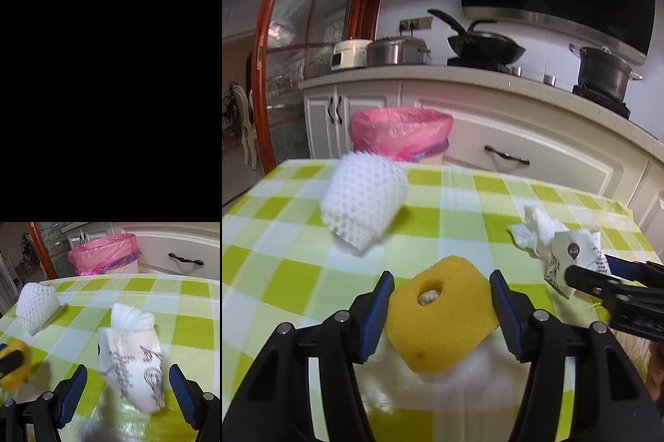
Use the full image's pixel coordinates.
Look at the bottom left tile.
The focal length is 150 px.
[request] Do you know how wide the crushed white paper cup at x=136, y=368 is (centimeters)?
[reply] 5 centimetres
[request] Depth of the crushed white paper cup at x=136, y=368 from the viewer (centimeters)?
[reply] 11 centimetres
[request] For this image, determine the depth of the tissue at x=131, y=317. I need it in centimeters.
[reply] 16 centimetres
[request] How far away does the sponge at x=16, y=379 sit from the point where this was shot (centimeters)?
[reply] 12 centimetres
